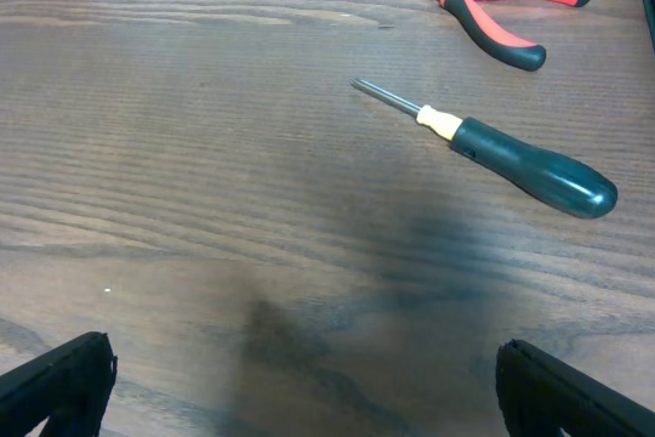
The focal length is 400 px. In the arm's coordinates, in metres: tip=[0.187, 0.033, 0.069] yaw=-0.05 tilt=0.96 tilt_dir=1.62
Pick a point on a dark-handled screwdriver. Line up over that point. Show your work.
Dark-handled screwdriver: pixel (551, 175)
Where the gripper would land: (329, 391)
Offset right in the picture: about 0.105 m
Offset up in the picture: about 0.089 m
Picture right, in the arm's axes = (cos(yaw), sin(yaw)) = (cos(-0.05), sin(-0.05)) = (0.999, -0.050)
Picture up, in the arm's axes = (-sin(yaw), cos(yaw)) = (0.050, 0.999)
Move = offset right * picture right + offset up * picture up = 0.105 * (0.999, -0.050) + 0.089 * (0.050, 0.999) = (0.109, 0.084) m
Goal = tip + move = (0.187, 0.033) + (0.109, 0.084) = (0.296, 0.117) m
Length of the move = sqrt(0.109^2 + 0.084^2) = 0.138 m
Lined up to begin with (within 0.02 m)? 0.138 >= 0.02, so no
